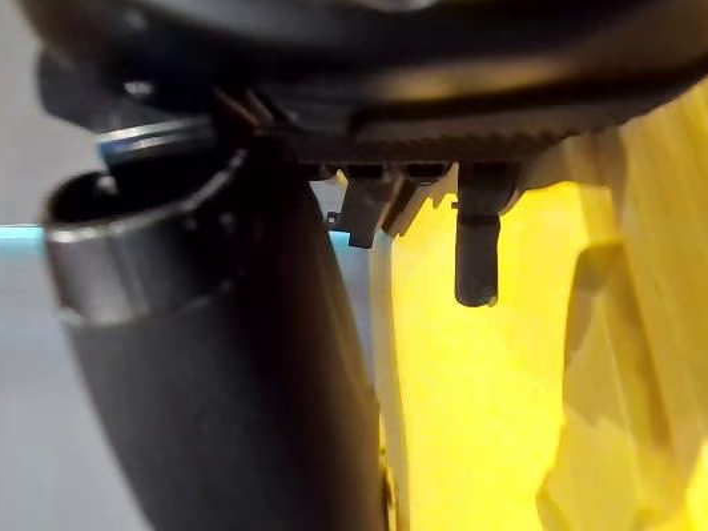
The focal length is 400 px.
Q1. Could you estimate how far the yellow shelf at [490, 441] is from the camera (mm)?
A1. about 162 mm

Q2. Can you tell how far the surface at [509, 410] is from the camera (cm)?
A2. about 14.6 cm

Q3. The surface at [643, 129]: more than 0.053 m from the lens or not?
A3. yep

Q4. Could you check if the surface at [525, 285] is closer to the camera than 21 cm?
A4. yep

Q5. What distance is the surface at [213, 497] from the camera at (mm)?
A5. about 55 mm

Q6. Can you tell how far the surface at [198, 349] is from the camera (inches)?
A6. about 1.8 in

